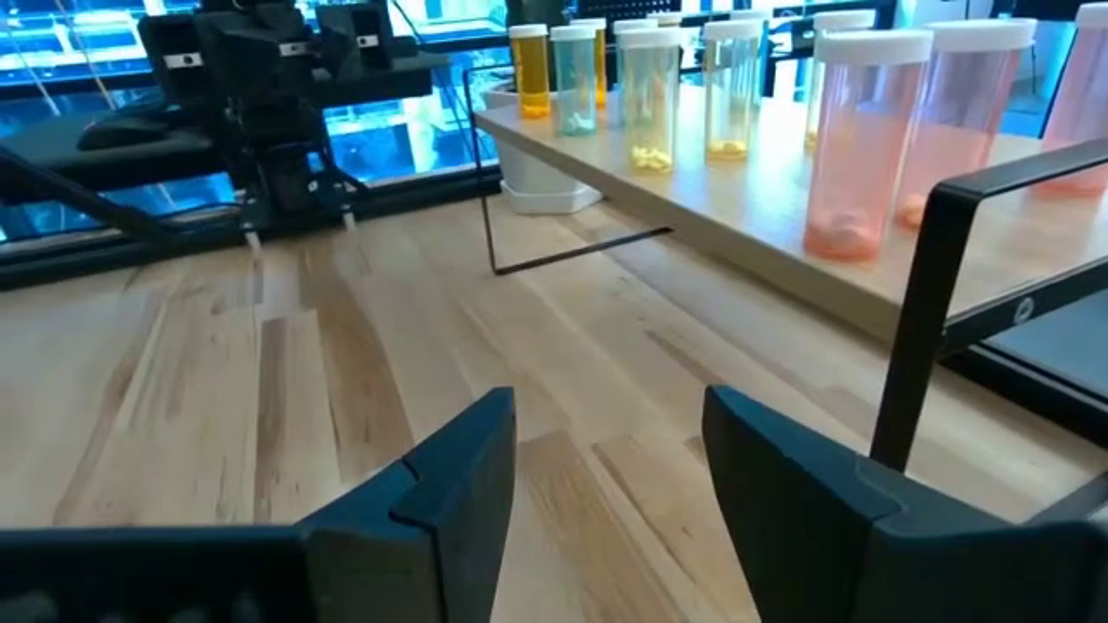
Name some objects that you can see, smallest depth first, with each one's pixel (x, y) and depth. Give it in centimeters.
1. pink pill bottle: [873, 80]; 15.1 cm
2. pink pill bottle: [972, 68]; 17.0 cm
3. white plastic bin: [530, 186]; 65.2 cm

